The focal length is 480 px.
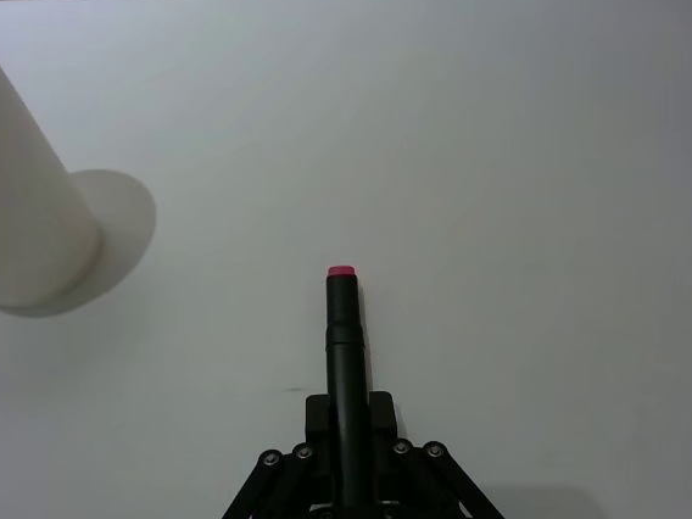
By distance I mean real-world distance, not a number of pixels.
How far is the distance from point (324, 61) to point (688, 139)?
0.21m

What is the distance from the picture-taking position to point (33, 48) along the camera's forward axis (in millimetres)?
335

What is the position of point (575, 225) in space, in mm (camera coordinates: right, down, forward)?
(115, -17, 242)

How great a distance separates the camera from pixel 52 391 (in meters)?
0.22

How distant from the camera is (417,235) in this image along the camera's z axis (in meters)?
0.25

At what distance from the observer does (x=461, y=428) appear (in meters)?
0.20

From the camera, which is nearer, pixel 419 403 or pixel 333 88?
pixel 419 403

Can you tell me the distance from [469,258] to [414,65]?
14.1 cm

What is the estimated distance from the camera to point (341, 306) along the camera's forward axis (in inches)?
7.42

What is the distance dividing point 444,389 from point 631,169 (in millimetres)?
157

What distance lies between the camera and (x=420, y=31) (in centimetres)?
32.1

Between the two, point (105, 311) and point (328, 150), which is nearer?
point (105, 311)

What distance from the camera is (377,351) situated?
0.22 m

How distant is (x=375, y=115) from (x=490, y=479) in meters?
0.20

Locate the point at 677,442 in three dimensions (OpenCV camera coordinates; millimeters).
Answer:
(131, 72, 189)

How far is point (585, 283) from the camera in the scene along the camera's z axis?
0.23 m
